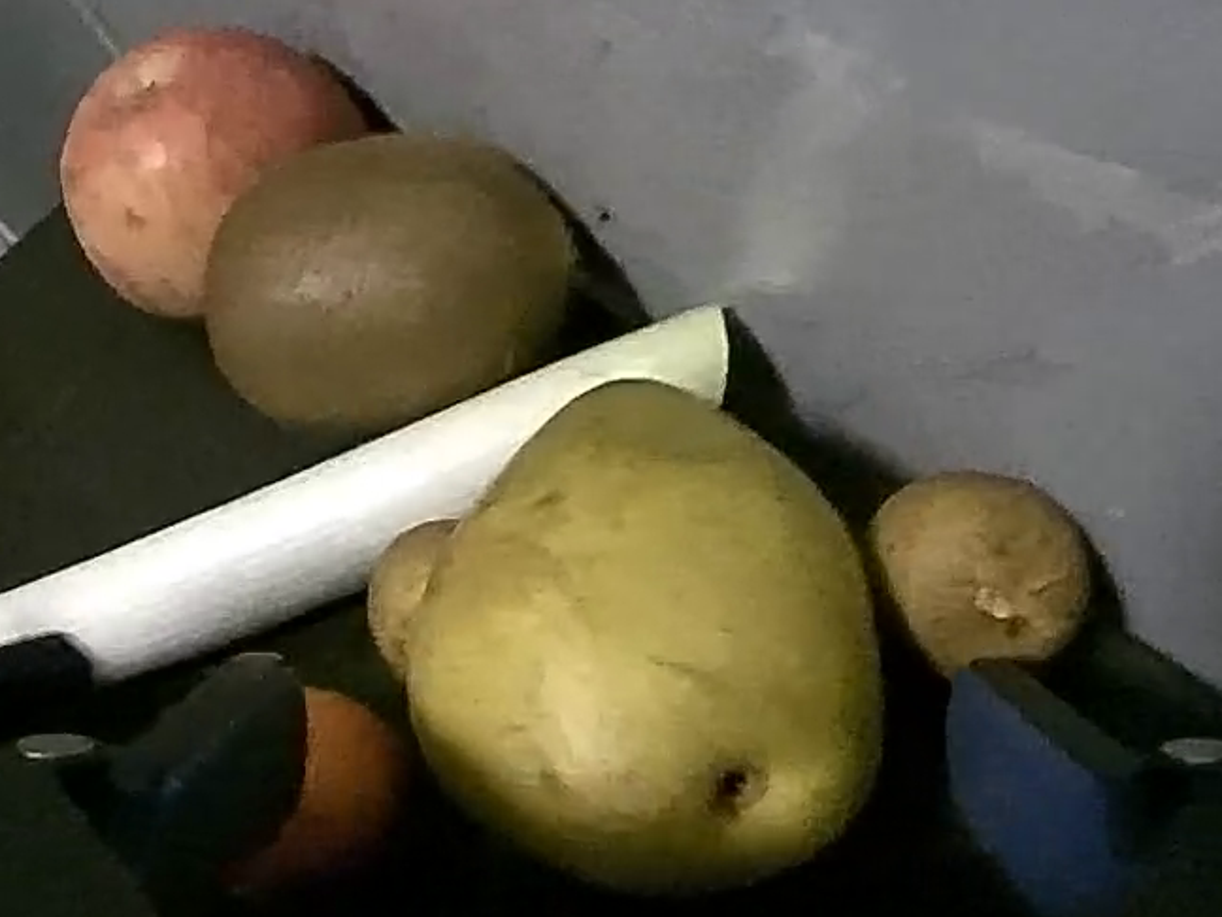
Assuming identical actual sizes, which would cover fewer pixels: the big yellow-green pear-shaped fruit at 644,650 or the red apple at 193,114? The red apple
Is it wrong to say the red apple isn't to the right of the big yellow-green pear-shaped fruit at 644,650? No
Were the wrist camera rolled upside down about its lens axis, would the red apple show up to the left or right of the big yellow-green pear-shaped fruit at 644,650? Right
